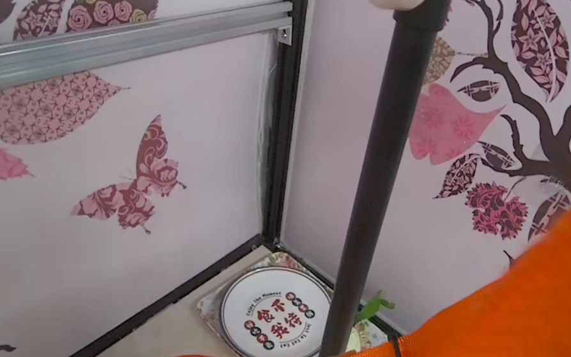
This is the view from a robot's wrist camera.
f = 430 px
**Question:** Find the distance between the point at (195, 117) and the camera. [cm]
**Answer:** Close to 69.4 cm.

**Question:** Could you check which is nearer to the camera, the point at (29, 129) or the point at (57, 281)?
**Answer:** Pretty sure it's the point at (29, 129).

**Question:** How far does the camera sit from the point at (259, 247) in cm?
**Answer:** Approximately 90.8 cm.

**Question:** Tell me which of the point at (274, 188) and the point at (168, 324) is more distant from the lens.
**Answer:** That would be the point at (274, 188).

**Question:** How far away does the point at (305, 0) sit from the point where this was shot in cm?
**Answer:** I'd say 71.3 cm.

